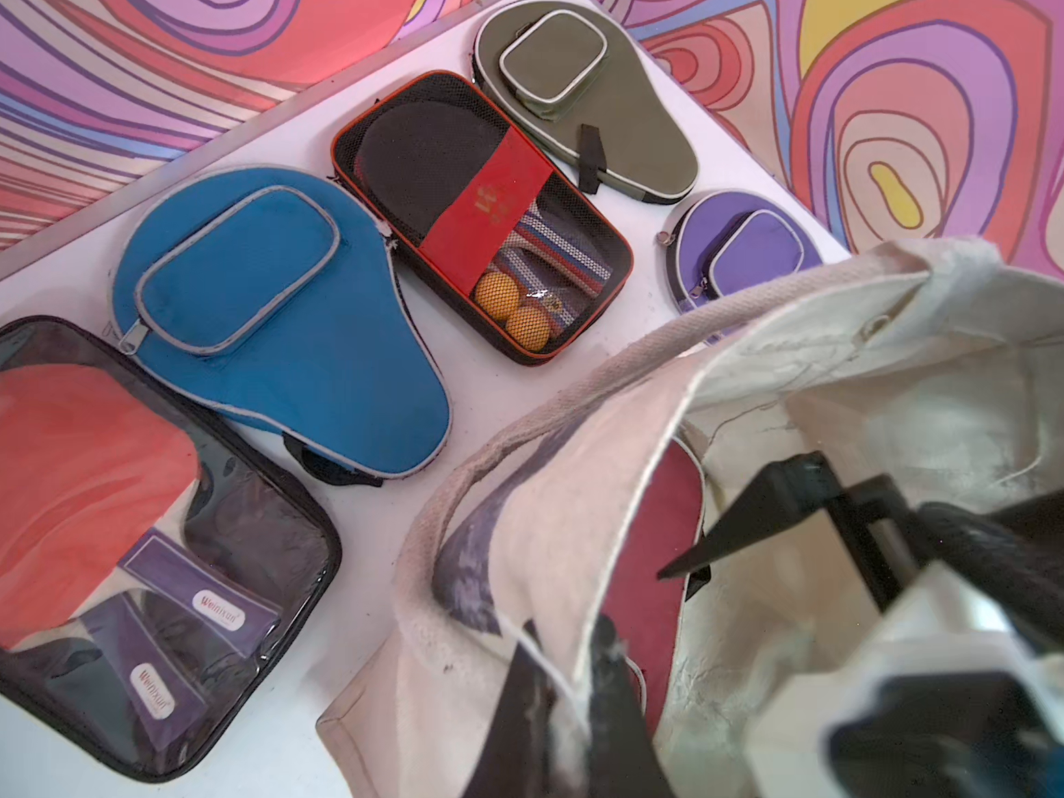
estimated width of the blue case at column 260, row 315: 19 centimetres.
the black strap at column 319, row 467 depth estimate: 36 centimetres.
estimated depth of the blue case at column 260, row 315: 35 centimetres.
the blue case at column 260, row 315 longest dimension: 28 centimetres.
